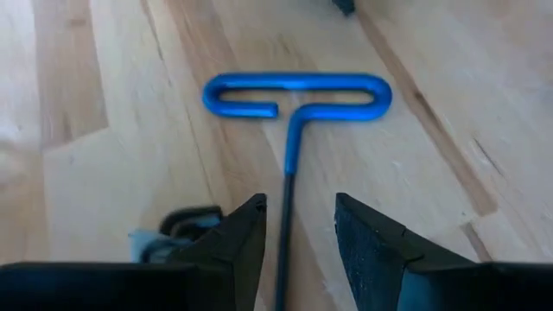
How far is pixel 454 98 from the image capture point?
14.9 cm

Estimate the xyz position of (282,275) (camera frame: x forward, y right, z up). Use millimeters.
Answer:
(129, 2, -54)

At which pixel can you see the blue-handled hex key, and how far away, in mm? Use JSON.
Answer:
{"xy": [298, 81], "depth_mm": 158}

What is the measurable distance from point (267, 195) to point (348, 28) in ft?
0.377

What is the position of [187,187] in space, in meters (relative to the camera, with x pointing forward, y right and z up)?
(0.150, -0.048, -0.016)

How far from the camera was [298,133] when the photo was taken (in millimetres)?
150

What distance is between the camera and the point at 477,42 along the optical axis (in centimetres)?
15.8

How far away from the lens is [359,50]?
16.6 centimetres

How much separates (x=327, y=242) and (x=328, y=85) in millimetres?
84

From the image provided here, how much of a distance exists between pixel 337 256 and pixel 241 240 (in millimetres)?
77

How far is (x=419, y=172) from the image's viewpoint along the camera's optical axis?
138 mm

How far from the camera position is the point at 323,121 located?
15.3 cm

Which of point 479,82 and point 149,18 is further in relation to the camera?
point 149,18

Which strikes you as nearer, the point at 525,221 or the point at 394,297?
the point at 394,297

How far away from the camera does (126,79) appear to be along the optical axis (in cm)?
18.0

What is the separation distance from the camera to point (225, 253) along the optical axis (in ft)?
0.200

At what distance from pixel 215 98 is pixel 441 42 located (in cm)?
13.5

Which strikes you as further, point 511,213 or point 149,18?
point 149,18
